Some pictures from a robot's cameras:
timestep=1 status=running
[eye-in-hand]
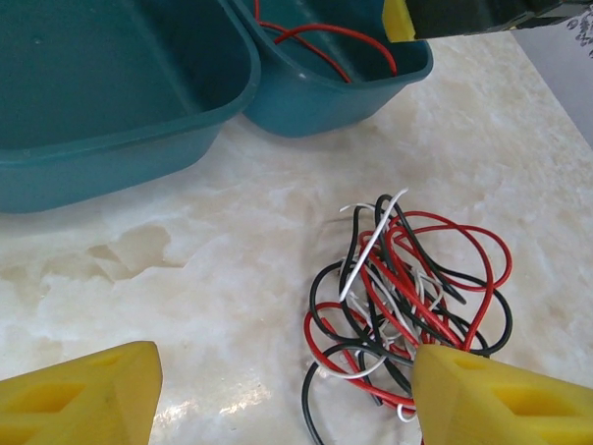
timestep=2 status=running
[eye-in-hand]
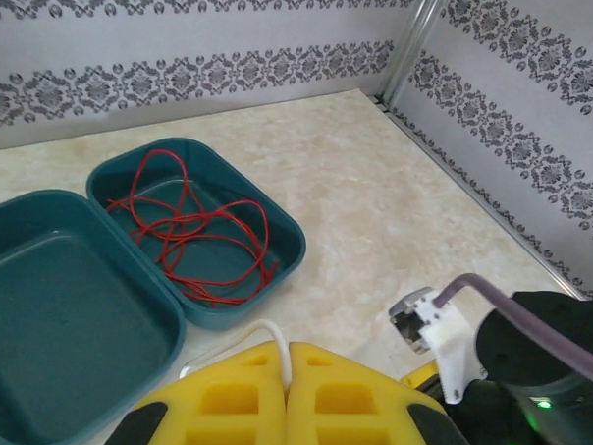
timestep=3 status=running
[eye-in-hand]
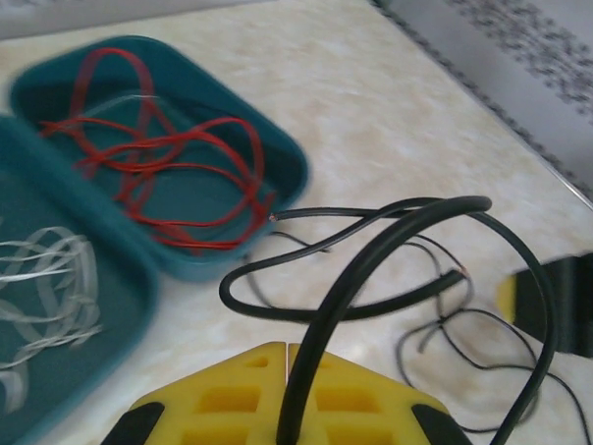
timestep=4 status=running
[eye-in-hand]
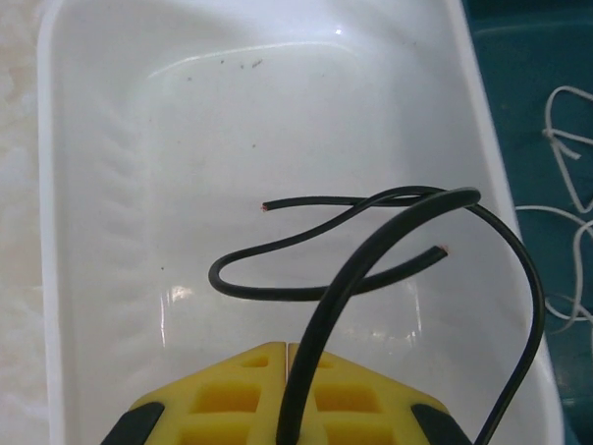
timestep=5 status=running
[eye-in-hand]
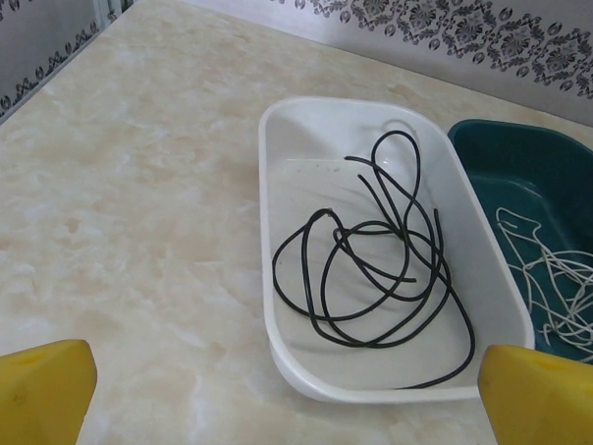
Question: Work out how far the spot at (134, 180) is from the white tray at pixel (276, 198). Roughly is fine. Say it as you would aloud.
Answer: five inches

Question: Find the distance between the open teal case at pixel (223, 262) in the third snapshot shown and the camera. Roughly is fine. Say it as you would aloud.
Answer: eleven inches

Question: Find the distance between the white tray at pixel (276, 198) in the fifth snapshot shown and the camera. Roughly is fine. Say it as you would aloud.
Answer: thirteen inches

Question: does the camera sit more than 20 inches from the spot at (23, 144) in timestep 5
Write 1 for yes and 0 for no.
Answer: 0

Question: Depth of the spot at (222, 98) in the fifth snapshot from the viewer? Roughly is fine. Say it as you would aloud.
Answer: sixteen inches

